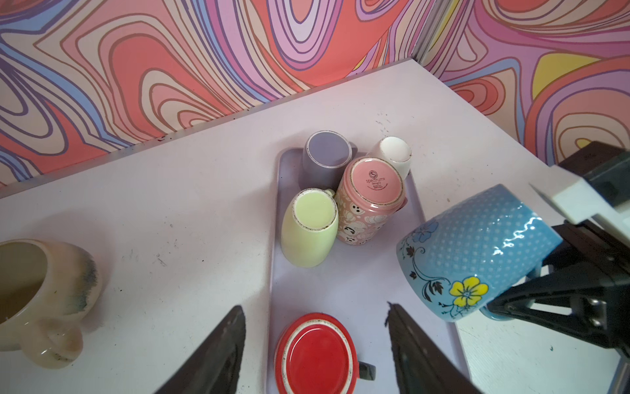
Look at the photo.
[request] Would moving the cream mug at (x=62, y=270) rightward in the camera view bring it horizontally closer to the blue floral mug at (x=469, y=253)?
[reply] yes
[request] Would you need to subtract from the blue floral mug at (x=469, y=253)'s x-coordinate to reach the centre's x?
[reply] yes
[request] If every pixel's y were replaced by height minus y, which side would the cream mug at (x=62, y=270) land on, left or right?
[reply] left
